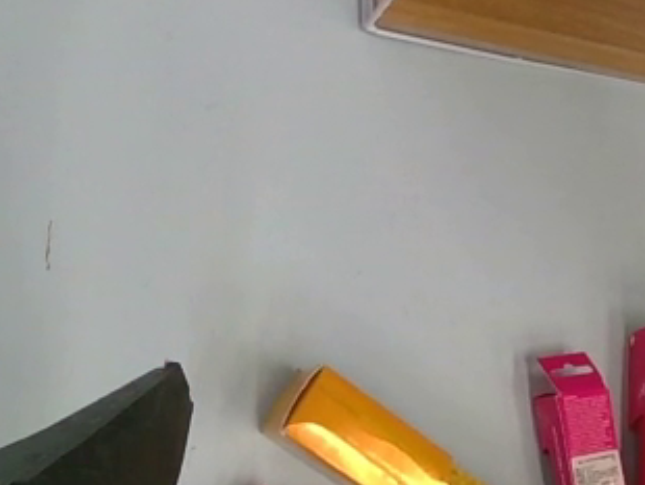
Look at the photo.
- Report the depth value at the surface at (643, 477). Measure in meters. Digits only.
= 0.464
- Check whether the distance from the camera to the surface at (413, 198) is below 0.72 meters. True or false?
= true
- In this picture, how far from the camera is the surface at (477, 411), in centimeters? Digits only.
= 46.8
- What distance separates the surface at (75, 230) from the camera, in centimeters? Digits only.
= 42.9
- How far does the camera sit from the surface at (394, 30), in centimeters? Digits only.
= 50.9
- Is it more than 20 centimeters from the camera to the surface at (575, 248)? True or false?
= true
